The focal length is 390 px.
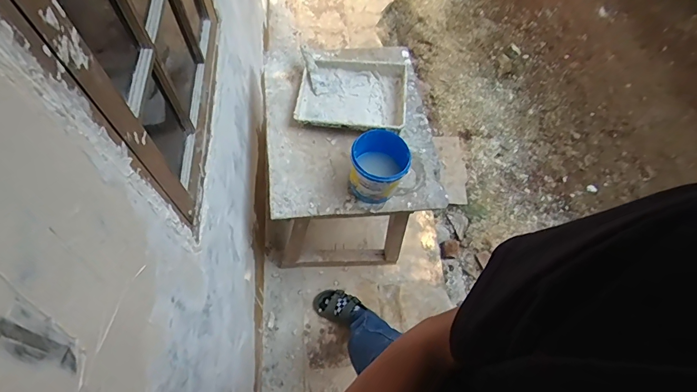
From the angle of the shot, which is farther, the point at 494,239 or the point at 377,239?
the point at 494,239

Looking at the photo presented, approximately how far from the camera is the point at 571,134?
7.503ft

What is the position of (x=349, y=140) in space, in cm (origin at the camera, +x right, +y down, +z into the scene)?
(0.3, -17.9, 127.2)

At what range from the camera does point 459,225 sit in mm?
1923

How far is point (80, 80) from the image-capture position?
17.53 inches

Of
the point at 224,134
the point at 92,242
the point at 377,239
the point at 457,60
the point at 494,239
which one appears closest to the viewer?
the point at 92,242

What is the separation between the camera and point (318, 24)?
7.879 feet

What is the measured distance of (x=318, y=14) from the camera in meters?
2.441

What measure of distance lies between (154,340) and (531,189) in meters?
1.983

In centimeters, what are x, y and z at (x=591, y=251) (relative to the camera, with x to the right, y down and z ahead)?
(16.0, 3.6, 25.6)

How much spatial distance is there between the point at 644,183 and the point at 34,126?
264.0 cm

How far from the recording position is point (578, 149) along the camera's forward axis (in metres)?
2.256

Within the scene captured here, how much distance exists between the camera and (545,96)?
245.3 cm

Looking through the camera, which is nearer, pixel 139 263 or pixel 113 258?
pixel 113 258

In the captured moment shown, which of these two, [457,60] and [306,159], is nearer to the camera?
[306,159]

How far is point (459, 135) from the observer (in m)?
2.207

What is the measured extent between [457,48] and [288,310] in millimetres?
2060

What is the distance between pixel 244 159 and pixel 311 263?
0.516 metres

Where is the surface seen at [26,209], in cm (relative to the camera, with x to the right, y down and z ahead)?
(-28.6, 1.2, 34.6)

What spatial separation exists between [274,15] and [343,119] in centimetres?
142.2

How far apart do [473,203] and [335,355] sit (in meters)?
1.024

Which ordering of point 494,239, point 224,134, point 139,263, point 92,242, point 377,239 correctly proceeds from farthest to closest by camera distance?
point 494,239, point 377,239, point 224,134, point 139,263, point 92,242

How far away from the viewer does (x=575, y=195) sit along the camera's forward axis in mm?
2092
